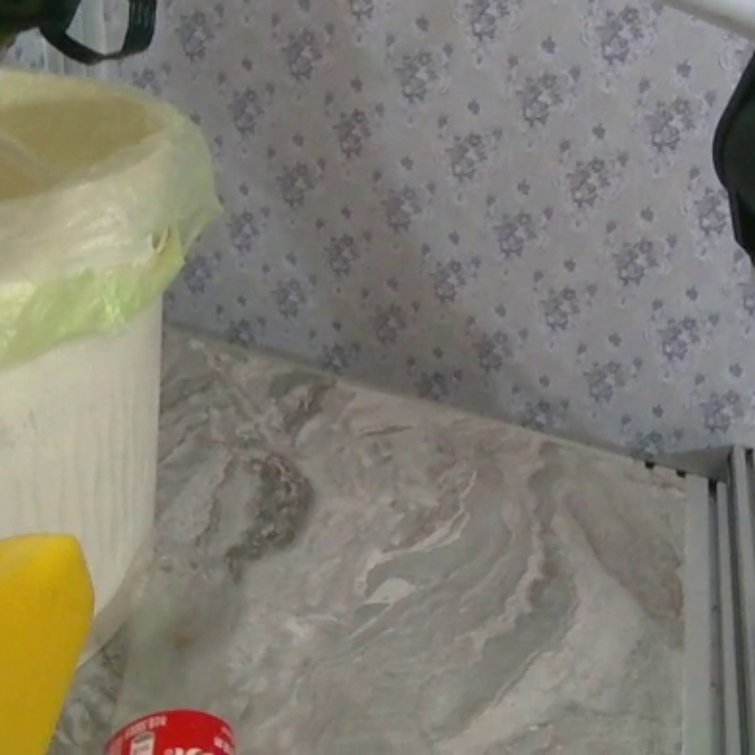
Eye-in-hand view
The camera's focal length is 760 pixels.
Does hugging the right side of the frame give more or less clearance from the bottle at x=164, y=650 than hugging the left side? More.
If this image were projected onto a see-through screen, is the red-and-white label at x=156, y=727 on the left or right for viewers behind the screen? Right.
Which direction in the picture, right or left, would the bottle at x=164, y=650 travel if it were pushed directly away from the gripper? Left.
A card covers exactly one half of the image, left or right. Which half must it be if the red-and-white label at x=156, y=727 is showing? Right.
